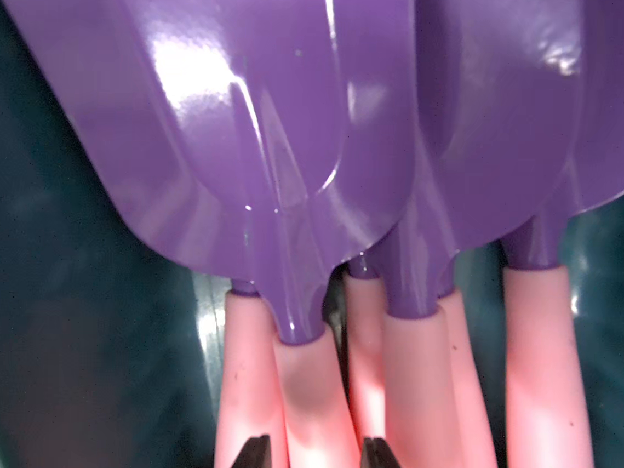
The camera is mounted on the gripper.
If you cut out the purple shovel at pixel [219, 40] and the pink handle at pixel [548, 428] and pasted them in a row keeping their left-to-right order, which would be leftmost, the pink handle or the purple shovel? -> The purple shovel
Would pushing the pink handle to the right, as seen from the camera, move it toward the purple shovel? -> No
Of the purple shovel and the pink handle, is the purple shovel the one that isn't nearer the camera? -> No
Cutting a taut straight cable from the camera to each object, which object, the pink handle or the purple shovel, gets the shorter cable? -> The purple shovel
